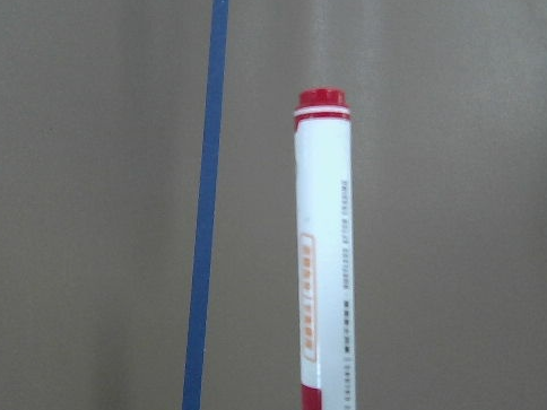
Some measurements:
Who's farther from the camera here, the spot at column 323, row 364 or the spot at column 288, row 332? -> spot at column 288, row 332
Could you estimate how far the spot at column 513, row 144 is from the camera? Answer in cm. -> 34.8
Can you estimate how far the spot at column 492, row 73 is from the spot at column 48, row 355? Answer in cm. -> 33.8
Is the spot at column 462, row 407 more distant from the camera than 40 cm? -> no
Depth estimate for the spot at column 48, row 355, please. Answer in cm. -> 31.5
